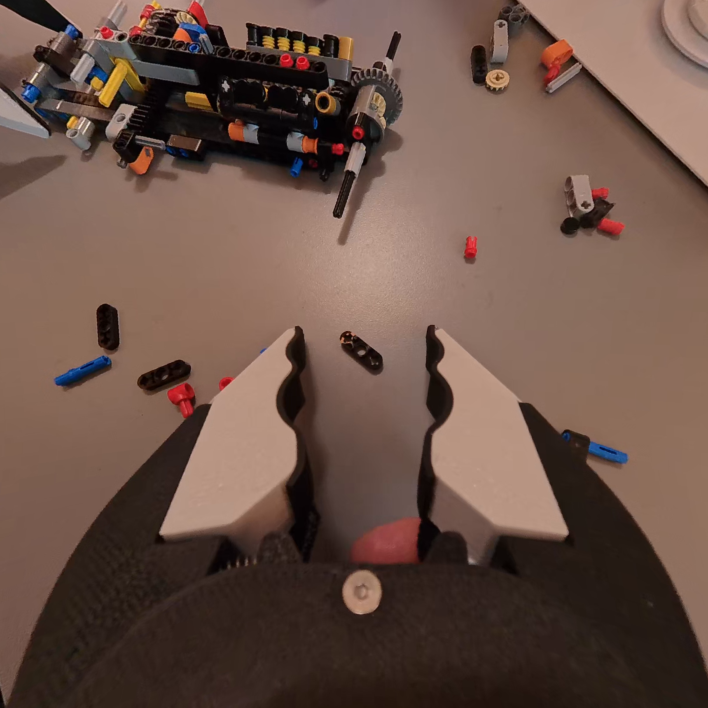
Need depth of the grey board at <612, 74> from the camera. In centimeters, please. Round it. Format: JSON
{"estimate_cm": 18}
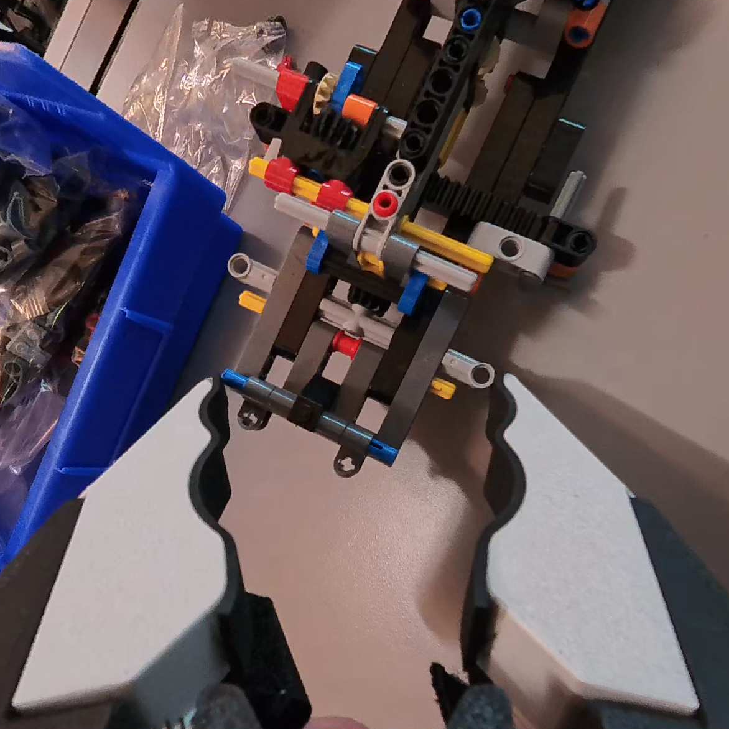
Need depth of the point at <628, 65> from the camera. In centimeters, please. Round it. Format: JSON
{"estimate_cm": 16}
